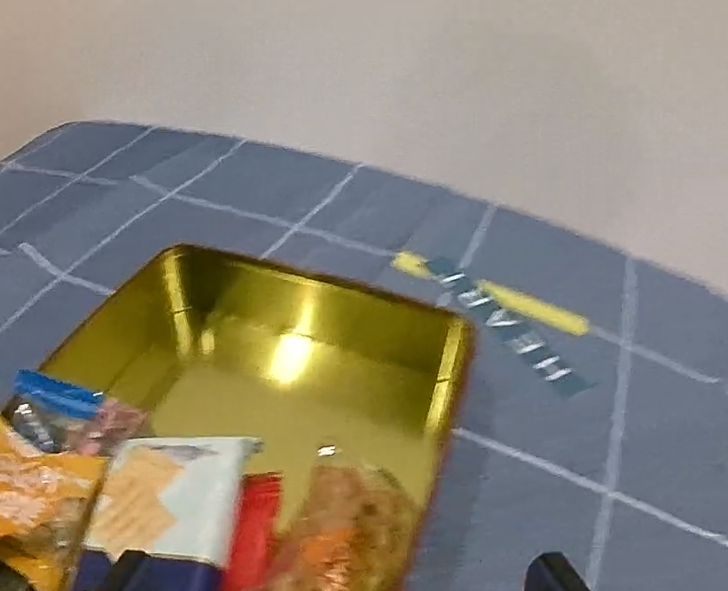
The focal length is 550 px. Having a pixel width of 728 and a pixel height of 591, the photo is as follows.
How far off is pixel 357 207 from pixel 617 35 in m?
0.25

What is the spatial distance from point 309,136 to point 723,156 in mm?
359

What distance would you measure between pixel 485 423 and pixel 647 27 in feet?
1.03

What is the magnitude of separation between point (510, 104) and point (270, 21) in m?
0.22

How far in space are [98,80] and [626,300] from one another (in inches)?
23.29

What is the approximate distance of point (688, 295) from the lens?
387mm

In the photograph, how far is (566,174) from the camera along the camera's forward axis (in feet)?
1.37

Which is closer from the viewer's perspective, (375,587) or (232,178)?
(375,587)

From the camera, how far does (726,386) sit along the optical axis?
1.020 ft

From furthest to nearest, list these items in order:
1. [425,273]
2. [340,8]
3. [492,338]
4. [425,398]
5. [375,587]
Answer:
[340,8], [425,273], [492,338], [425,398], [375,587]

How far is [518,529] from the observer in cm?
22.1

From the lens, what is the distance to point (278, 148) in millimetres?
514

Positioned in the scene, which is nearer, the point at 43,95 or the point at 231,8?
the point at 231,8

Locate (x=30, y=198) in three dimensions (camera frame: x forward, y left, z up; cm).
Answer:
(43.9, 30.7, 10.6)

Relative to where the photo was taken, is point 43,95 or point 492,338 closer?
point 492,338

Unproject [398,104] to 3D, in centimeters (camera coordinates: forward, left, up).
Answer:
(44.8, -3.0, 16.6)

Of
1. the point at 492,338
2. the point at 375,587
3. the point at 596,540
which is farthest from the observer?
the point at 492,338

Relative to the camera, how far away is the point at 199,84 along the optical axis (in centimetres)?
51.2

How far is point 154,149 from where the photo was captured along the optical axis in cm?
51.1

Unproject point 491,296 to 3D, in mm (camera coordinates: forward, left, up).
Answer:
(356, -84, 1)

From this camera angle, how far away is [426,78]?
426 millimetres

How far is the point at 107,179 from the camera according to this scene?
0.46 metres

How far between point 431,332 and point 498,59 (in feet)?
0.83
